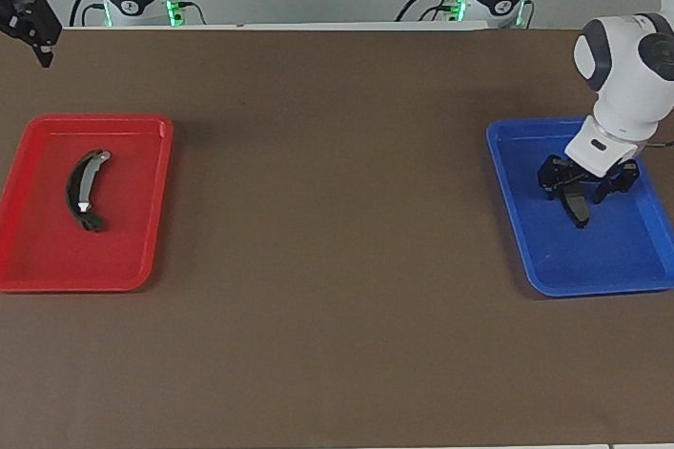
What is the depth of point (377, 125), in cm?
110.3
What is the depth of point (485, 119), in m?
1.11
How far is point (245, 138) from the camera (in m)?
1.08
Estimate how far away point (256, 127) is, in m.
1.09
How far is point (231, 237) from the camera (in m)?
0.96
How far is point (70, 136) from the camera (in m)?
1.07
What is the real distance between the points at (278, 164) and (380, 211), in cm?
20.0
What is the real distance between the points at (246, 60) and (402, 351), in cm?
63.7
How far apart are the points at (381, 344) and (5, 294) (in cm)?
57.6
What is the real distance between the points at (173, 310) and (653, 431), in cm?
70.2
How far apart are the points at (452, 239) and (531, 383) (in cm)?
24.0
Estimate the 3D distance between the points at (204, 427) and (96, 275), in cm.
28.8
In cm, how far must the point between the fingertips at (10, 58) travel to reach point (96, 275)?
37.1
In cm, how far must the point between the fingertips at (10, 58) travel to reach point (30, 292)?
37.8
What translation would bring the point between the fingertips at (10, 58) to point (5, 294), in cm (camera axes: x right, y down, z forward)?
-9.9, 33.4, 17.4
